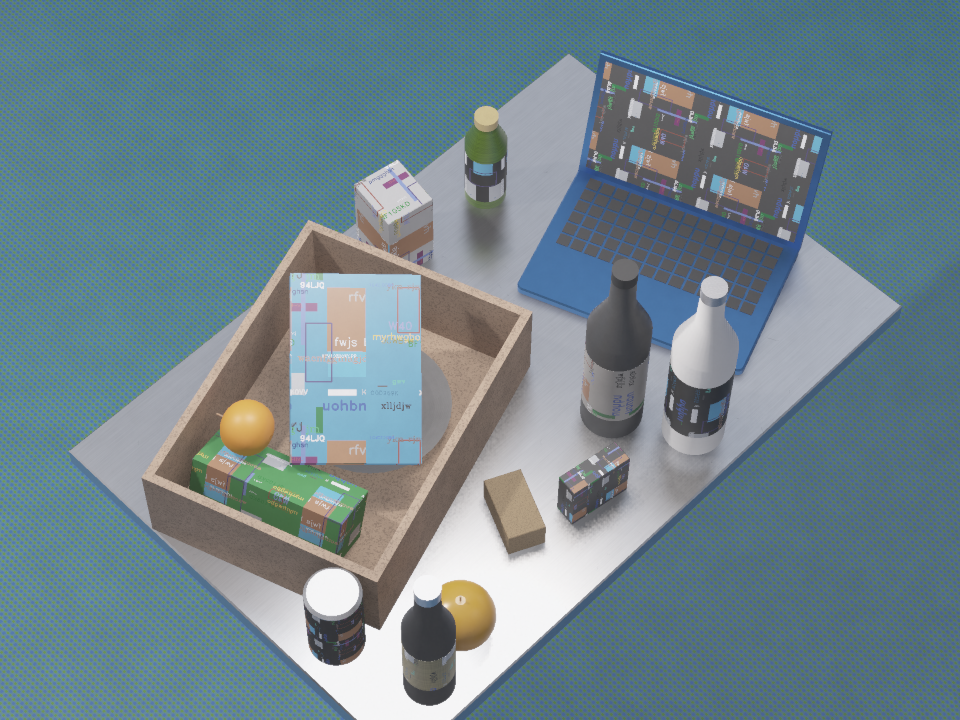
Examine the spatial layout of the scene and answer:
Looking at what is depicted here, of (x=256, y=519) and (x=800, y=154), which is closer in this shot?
(x=256, y=519)

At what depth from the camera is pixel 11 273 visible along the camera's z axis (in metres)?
4.115

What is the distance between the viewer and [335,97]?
4318 millimetres

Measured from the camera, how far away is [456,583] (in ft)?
9.191

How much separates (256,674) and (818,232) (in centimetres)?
121.7

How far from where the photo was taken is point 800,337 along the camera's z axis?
3065mm

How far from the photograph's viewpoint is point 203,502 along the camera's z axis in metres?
2.796

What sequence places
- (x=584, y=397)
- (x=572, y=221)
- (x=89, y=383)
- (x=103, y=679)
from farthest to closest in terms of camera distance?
(x=89, y=383)
(x=103, y=679)
(x=572, y=221)
(x=584, y=397)

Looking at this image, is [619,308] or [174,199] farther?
[174,199]

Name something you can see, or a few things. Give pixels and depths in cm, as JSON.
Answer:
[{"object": "box", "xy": [282, 494], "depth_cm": 283.4}]

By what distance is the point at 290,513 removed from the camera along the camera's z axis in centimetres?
283.7

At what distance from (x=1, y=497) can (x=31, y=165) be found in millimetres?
648

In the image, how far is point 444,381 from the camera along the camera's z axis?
117.98 inches

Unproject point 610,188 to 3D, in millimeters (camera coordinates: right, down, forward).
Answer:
(166, -219, 3169)

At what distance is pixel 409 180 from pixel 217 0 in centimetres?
151.1

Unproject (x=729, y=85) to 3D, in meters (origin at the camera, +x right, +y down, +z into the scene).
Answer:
(0.435, -0.479, 4.339)

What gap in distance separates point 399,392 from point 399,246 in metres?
0.245

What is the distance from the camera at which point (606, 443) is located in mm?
2981
